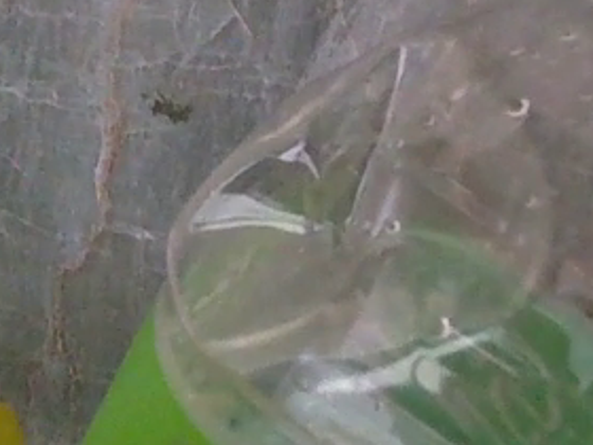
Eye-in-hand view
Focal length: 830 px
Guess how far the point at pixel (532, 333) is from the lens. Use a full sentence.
The image puts the point at pixel (532, 333) at a depth of 3.5 in.
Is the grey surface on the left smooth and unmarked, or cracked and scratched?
Cracked and scratched
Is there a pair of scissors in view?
No
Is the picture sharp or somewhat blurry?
Somewhat blurry
